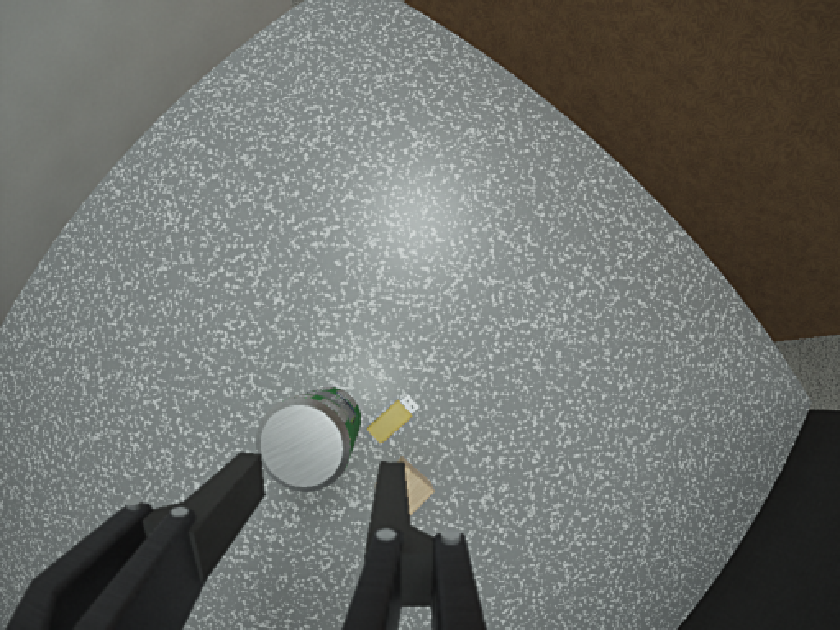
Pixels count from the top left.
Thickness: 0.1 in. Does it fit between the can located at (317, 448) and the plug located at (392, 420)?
yes
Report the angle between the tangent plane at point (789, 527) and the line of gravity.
0°
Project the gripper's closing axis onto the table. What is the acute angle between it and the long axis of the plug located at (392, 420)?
43°
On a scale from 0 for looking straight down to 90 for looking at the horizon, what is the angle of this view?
9°
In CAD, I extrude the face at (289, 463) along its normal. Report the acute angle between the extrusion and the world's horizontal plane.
90°
